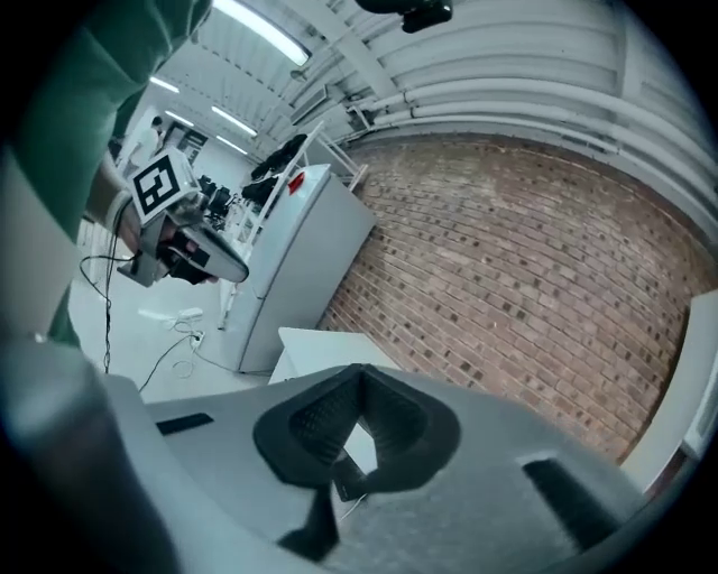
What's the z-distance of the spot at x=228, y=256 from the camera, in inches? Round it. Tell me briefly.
It's roughly 7 inches from the lens.
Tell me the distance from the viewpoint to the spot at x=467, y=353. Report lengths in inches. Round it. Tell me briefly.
It's 28 inches away.
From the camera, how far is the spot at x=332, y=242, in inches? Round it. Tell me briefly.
I'd say 42 inches.
